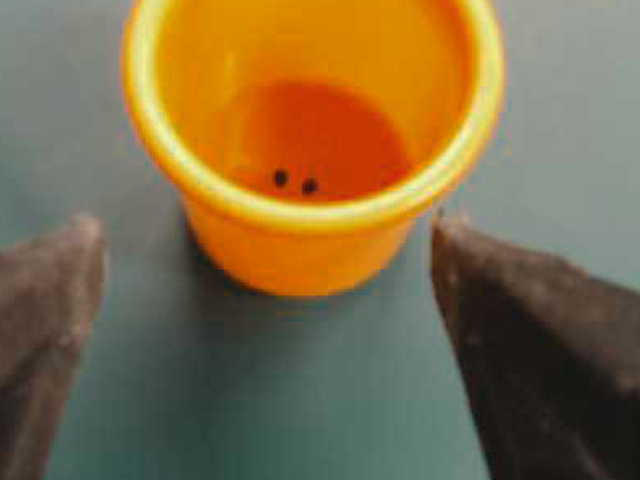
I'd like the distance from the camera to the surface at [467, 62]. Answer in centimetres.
15.8 cm
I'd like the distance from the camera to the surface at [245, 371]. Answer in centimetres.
18.8 cm
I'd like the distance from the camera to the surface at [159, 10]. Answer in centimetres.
15.2 cm
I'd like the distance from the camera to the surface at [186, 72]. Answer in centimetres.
17.2 cm
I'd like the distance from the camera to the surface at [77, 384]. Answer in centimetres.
18.5 cm
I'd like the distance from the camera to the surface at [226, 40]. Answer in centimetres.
18.1 cm
